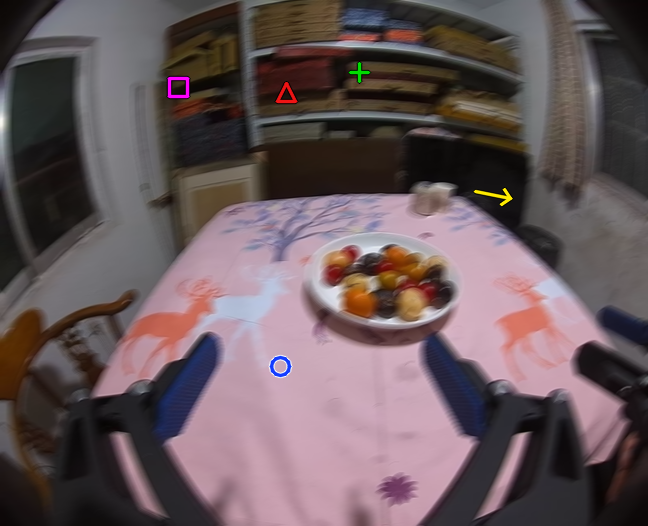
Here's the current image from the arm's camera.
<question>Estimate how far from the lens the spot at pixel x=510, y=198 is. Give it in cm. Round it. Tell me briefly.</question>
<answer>The spot at pixel x=510, y=198 sits about 134 centimeters away.</answer>
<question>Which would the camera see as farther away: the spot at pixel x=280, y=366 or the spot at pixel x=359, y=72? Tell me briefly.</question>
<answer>Probably the spot at pixel x=359, y=72.</answer>
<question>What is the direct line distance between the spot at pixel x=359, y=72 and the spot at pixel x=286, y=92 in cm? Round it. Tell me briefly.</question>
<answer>Best guess: 47 centimeters.</answer>
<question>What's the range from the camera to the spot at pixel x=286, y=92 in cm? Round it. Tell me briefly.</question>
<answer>I'd say 118 centimeters.</answer>
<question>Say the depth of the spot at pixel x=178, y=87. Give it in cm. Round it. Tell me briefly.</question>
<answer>Somewhere near 117 centimeters.</answer>
